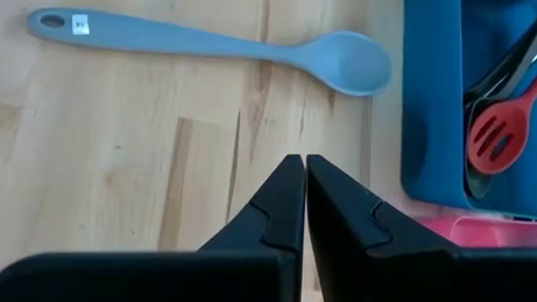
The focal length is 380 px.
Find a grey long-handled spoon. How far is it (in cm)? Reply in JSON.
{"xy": [345, 60], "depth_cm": 32.6}
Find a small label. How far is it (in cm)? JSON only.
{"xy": [82, 29], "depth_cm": 22.2}
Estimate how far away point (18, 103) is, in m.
0.210
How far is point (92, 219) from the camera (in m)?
0.219
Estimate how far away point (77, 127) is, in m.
0.223
